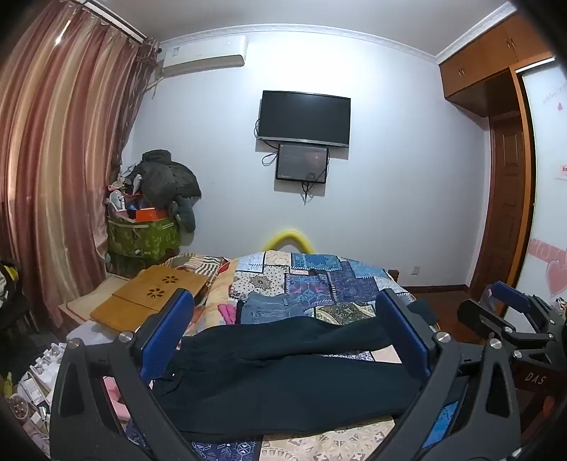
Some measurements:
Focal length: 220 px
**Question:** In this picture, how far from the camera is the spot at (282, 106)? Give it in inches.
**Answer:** 61.5 in

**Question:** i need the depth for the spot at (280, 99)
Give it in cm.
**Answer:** 155.1 cm

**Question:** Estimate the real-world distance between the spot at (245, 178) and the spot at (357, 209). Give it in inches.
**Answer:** 38.6 in

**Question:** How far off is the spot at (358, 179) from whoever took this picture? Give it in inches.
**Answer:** 67.7 in

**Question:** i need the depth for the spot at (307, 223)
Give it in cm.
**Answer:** 182.5 cm

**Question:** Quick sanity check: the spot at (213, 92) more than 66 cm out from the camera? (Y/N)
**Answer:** Y

